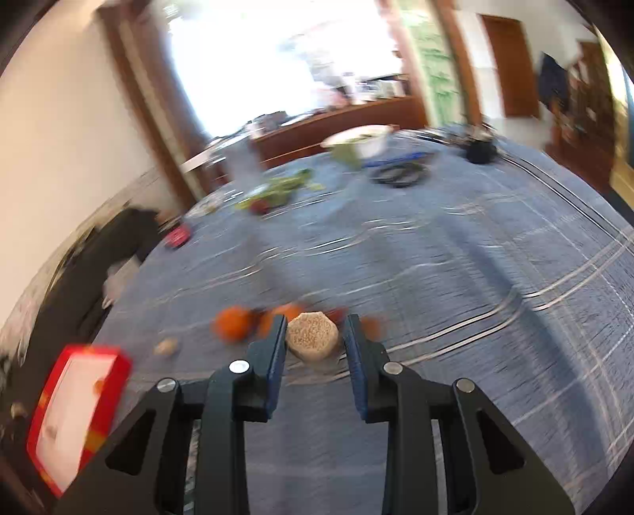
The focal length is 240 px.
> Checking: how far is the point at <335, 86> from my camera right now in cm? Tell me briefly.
The depth is 84.5 cm.
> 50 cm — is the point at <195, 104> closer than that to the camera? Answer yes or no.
No
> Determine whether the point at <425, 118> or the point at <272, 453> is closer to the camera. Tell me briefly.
The point at <272, 453>, it seems.
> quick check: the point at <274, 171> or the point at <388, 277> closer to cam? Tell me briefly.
The point at <388, 277>, by the look of it.
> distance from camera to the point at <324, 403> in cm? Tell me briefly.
It's about 15.0 cm away.
